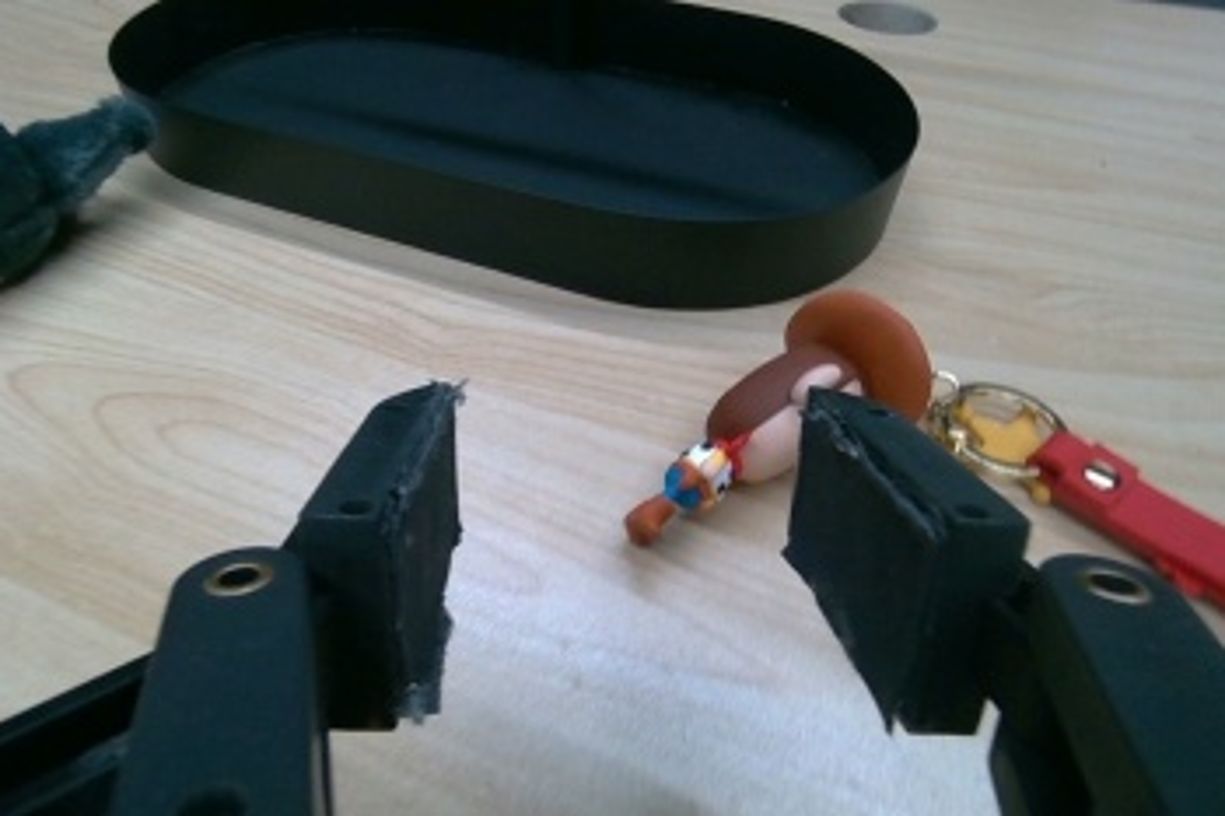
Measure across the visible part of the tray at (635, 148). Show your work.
Real size ≈ 25.9 cm
Opposite edges: (155, 154), (908, 154)
Size in the image = 908 − 155 = 753 px
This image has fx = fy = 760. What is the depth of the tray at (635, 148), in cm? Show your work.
Depth = focal length × real size ÷ size in the image = 760 × 25.9 ÷ 753 = 26.1 cm
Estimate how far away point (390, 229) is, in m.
0.24
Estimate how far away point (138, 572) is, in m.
0.16
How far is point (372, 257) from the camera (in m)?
0.24
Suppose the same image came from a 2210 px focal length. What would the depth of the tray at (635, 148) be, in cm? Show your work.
Depth = focal length × real size ÷ size in the image = 2210 × 25.9 ÷ 753 = 76.0 cm
